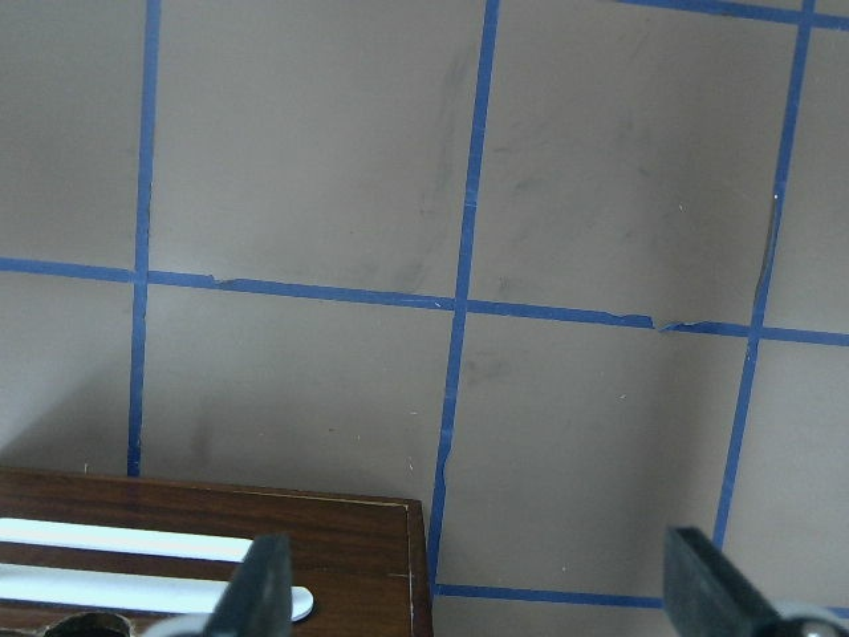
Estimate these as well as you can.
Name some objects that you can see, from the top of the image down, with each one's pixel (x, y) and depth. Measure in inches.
1. white strip: [49, 534], 13.7 in
2. dark brown wooden board: [361, 559], 15.6 in
3. white strip: [20, 583], 13.4 in

